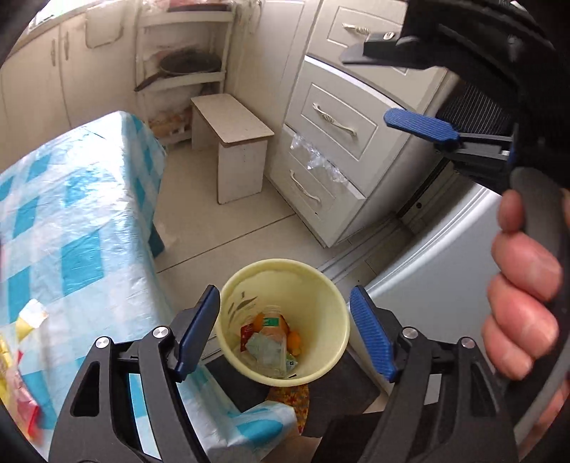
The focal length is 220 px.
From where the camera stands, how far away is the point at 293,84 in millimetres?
505

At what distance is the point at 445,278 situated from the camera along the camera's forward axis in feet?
0.792

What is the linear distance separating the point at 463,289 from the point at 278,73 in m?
0.677

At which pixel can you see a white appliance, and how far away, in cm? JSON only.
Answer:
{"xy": [445, 249], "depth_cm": 22.9}

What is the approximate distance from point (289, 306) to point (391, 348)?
0.430m

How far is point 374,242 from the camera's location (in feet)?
2.730

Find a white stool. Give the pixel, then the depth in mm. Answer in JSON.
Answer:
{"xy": [232, 142], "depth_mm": 560}

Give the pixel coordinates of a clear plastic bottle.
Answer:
(273, 342)

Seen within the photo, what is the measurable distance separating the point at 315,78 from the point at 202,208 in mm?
540

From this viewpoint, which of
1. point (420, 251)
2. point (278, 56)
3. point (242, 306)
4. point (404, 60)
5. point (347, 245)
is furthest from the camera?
point (347, 245)

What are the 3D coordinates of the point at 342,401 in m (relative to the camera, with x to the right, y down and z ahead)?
(0.162, 0.468, 0.455)

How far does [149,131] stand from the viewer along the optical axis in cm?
42.6

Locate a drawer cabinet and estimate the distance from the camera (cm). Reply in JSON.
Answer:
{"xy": [331, 118], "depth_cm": 43.7}

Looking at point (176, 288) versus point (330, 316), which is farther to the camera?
point (176, 288)

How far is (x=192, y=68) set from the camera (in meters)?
0.650

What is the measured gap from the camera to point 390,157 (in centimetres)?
38.8

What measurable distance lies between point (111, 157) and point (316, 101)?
1.503 ft

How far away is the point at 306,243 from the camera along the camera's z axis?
0.742 m

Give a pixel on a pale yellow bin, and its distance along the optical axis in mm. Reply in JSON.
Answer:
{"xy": [321, 321], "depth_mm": 417}

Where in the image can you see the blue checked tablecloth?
(71, 214)

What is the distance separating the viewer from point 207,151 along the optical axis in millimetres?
895

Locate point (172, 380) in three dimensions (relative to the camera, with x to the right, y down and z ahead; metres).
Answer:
(-0.037, 0.050, 0.054)

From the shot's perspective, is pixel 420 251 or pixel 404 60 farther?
pixel 420 251
